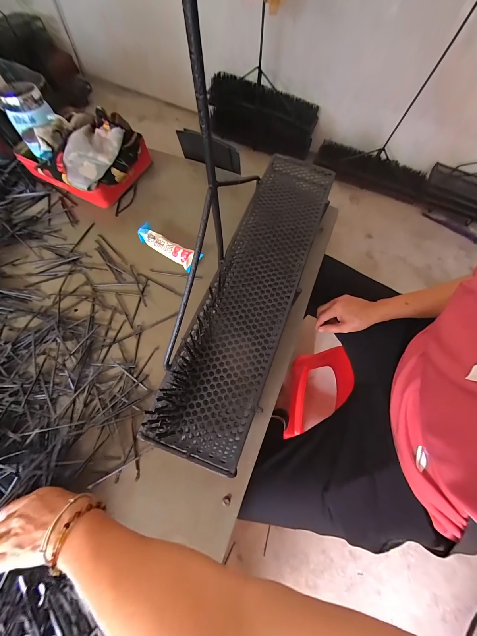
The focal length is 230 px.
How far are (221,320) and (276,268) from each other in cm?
14.3

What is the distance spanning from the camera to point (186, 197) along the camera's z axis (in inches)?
23.24

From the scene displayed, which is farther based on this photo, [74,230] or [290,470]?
[74,230]

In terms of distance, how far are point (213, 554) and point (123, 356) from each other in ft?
1.11

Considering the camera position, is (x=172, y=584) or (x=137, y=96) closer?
(x=172, y=584)

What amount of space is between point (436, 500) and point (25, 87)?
101.0 cm

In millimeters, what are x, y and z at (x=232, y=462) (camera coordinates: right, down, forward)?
(-8, 197, 318)

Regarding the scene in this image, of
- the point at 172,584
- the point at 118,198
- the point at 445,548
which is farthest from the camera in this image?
the point at 118,198

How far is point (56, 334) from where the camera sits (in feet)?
1.44

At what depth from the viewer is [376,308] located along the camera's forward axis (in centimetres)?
45.2

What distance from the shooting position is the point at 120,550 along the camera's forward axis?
0.22 metres

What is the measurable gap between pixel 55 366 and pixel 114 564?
0.34m

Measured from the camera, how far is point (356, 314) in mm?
464

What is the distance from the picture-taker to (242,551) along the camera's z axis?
2.488ft

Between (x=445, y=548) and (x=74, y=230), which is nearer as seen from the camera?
(x=445, y=548)

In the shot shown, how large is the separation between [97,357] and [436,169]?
182.8 centimetres

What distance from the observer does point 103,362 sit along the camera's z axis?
0.43m

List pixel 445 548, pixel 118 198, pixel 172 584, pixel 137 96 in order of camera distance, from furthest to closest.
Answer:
pixel 137 96, pixel 118 198, pixel 445 548, pixel 172 584

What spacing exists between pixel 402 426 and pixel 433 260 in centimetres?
130.6

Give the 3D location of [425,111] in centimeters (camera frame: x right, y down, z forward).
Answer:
(88.4, -97.4, 109.7)

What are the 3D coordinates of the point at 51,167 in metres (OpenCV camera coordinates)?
(-0.382, -0.307, 0.486)

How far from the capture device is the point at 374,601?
748 millimetres

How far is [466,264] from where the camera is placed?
4.121 ft
